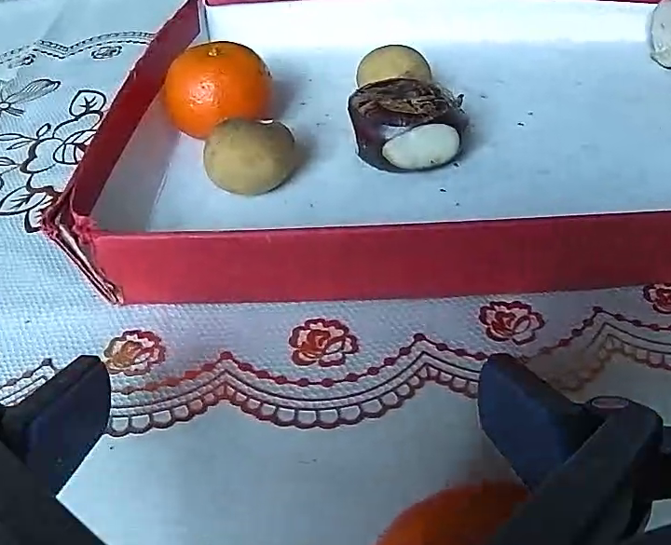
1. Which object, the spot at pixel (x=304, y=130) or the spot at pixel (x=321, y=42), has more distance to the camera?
The spot at pixel (x=321, y=42).
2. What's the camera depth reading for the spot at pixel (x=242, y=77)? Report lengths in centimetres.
25.3 centimeters.
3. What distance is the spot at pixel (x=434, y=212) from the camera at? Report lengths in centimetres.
23.1 centimeters.
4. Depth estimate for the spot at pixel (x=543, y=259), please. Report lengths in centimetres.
18.7 centimeters.
